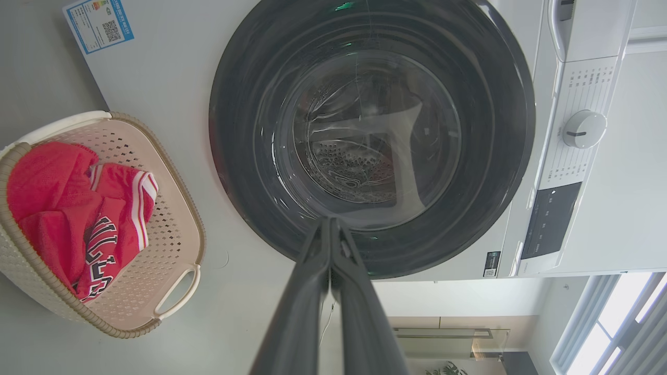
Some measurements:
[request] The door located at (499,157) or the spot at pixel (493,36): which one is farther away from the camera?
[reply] the door located at (499,157)
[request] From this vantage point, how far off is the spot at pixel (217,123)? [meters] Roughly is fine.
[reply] around 0.35 meters
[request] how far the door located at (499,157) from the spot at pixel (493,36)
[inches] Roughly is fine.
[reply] around 6 inches
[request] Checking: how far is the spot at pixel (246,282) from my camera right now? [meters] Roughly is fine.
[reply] around 0.56 meters
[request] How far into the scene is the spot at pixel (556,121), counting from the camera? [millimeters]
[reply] around 349 millimeters
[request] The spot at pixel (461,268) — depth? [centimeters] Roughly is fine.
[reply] around 49 centimeters
